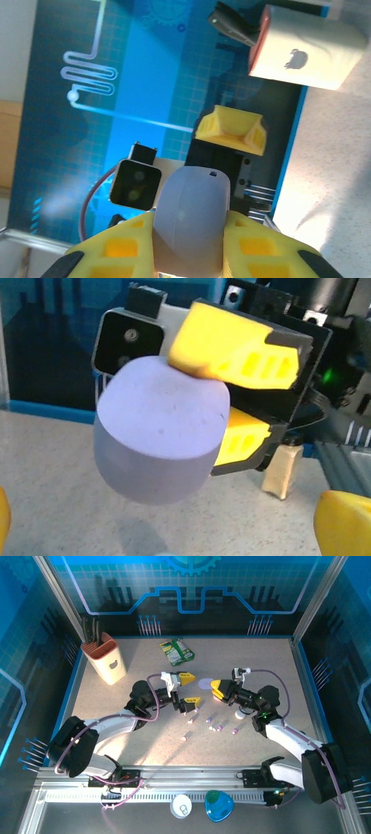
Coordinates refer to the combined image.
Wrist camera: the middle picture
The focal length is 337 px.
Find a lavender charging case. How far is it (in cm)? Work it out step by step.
Position in the image: (160, 429)
Endpoints: (96, 408), (217, 455)
Size in the image = sqrt((217 - 96)^2 + (455 - 408)^2) = 130 px
True size ≈ 3.7 cm
Distance from the camera = focal length * true size / size in the image = 337 * 3.7 / 130 = 9.6 cm
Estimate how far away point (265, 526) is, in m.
0.454
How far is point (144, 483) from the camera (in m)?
0.091
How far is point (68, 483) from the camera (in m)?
0.520
